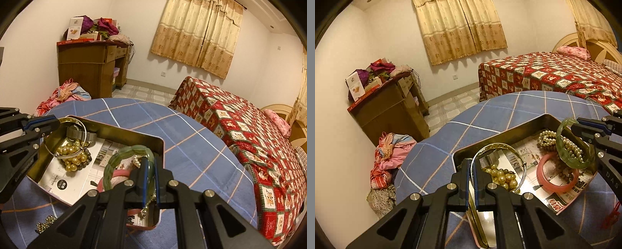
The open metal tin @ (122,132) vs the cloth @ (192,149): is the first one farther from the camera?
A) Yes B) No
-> B
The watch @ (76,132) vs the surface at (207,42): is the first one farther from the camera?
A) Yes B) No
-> B
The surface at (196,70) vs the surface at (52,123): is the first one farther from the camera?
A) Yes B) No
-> A
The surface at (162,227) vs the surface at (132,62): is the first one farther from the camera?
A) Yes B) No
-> B
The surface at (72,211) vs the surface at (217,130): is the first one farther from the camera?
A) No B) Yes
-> A
